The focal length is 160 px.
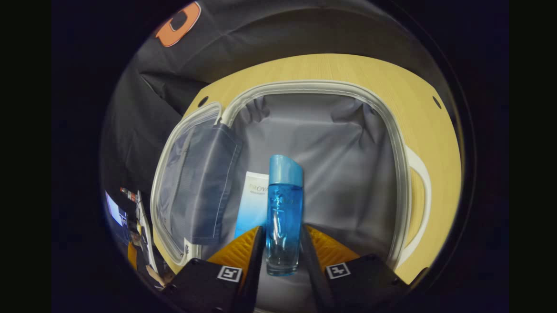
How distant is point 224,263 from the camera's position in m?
0.071

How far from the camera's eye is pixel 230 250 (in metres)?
0.088

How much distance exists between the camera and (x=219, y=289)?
0.042 metres

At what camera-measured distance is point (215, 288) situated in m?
0.042

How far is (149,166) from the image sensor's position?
2.418ft

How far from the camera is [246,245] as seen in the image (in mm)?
97

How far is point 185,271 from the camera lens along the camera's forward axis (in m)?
0.051
